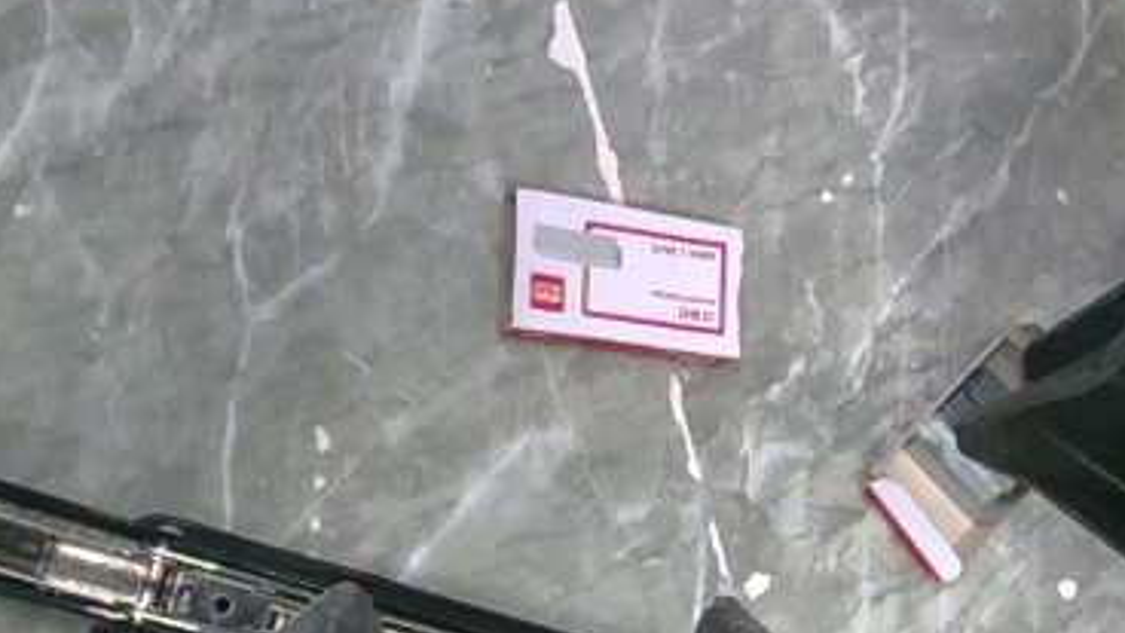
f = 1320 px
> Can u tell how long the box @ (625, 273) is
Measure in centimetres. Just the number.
6.4
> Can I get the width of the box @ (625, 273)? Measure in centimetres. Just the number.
4.0
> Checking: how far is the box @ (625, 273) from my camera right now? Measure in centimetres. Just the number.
36.2
